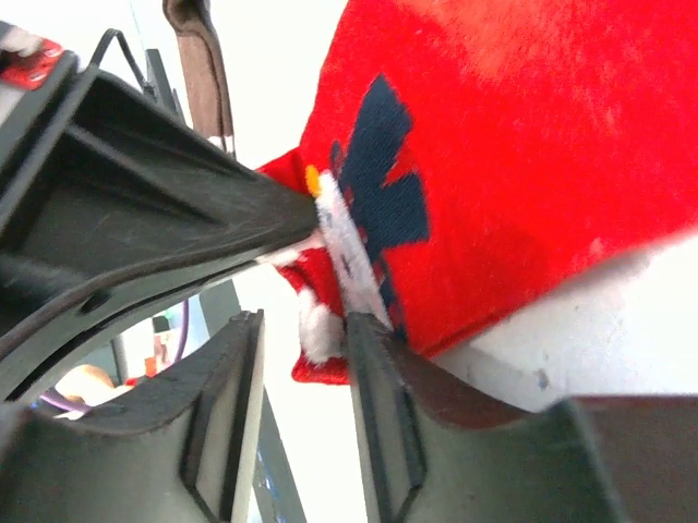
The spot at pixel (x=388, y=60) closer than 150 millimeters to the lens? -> yes
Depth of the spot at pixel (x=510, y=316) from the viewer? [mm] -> 103
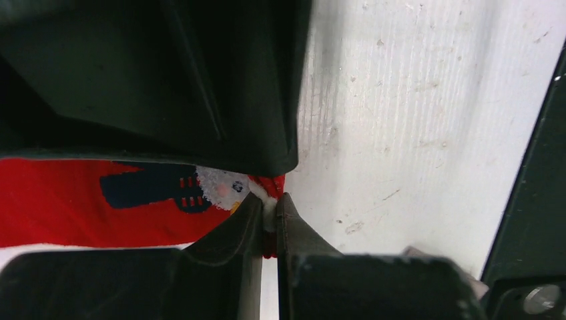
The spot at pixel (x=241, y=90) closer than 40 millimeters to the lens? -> no
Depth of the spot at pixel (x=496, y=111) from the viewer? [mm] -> 164
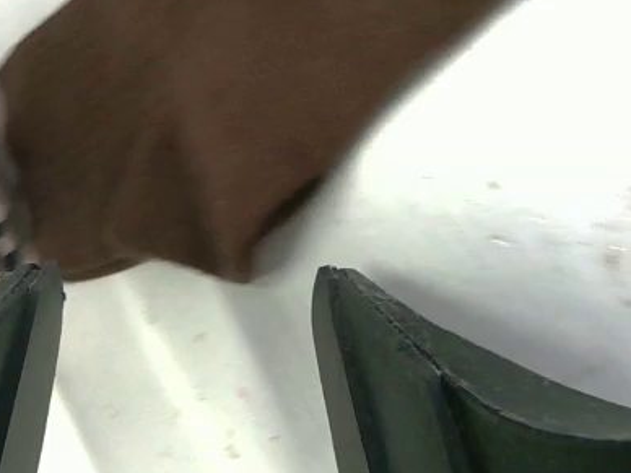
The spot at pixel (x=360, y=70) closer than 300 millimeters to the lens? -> yes
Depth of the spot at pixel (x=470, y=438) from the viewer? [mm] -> 72
